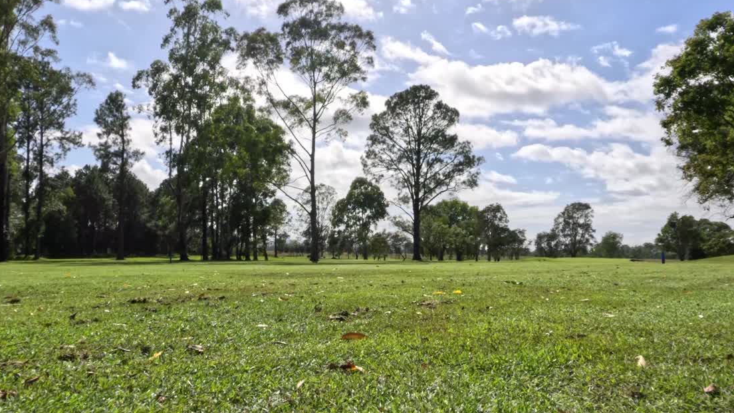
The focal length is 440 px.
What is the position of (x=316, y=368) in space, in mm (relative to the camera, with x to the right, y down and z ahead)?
(-320, 1001, 2752)

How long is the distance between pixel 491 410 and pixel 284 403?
98 cm

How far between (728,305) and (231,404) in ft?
20.9

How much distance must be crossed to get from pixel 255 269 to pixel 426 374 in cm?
1547

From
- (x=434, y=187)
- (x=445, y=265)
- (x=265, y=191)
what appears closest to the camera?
(x=445, y=265)

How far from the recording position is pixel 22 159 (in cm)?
4055

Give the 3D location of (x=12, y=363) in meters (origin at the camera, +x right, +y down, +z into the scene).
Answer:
(-2.22, 0.98, 2.69)

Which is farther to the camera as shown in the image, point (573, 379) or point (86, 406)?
point (573, 379)

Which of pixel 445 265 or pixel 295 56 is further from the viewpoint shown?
pixel 295 56

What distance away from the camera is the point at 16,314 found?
15.5 ft

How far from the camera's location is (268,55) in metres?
31.0

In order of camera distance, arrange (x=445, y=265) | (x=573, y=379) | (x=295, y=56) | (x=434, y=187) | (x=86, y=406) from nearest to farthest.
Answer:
(x=86, y=406) → (x=573, y=379) → (x=445, y=265) → (x=295, y=56) → (x=434, y=187)

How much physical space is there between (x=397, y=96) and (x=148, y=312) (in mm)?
37956

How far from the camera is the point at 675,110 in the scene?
2722 centimetres

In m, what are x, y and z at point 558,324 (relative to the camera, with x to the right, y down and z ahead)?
(1.78, 1.10, 4.24)

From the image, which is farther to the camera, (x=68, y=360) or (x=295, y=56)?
(x=295, y=56)

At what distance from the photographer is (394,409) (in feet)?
6.90

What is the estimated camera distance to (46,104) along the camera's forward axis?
3694 cm

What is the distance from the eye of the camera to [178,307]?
5351mm

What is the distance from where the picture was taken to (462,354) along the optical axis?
309cm

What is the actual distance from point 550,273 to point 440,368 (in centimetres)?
1312

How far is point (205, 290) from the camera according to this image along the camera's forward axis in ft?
24.4

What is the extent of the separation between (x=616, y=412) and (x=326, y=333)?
91.0 inches
